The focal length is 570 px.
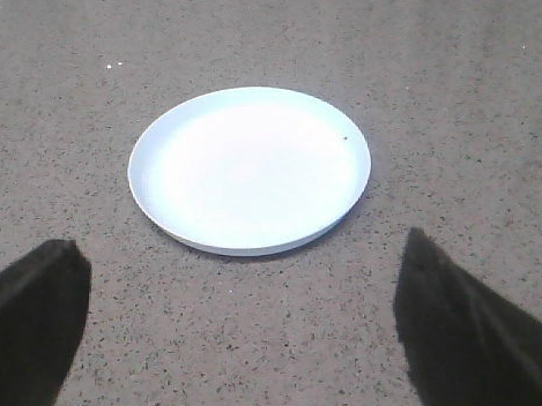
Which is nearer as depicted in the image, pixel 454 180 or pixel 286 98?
pixel 454 180

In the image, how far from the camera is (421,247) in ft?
0.35

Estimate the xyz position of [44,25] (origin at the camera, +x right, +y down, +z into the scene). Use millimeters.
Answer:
(-264, -206, 638)

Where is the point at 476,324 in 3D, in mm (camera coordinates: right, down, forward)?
(30, 18, 87)

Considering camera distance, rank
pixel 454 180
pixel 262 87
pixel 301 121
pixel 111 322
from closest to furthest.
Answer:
pixel 111 322, pixel 454 180, pixel 301 121, pixel 262 87

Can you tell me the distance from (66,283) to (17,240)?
342mm

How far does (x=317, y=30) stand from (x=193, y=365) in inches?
15.75

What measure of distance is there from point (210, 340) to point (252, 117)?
216 mm

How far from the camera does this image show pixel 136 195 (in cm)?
40.9

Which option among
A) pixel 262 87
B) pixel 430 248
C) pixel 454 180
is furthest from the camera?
pixel 262 87

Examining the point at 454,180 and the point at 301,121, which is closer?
the point at 454,180

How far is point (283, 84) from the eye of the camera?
0.54m

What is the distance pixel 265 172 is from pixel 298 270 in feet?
0.33

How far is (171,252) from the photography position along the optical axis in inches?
15.66

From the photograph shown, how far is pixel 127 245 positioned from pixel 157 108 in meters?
0.16

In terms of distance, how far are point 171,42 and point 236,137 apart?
0.19 meters

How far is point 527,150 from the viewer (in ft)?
1.50

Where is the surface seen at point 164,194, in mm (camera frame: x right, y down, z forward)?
(-82, -7, 434)

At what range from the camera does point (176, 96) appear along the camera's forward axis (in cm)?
53.0

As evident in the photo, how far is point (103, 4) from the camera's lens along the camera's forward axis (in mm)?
673

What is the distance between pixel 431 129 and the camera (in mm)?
480

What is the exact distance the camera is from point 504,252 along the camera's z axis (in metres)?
0.39

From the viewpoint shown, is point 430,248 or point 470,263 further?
point 470,263
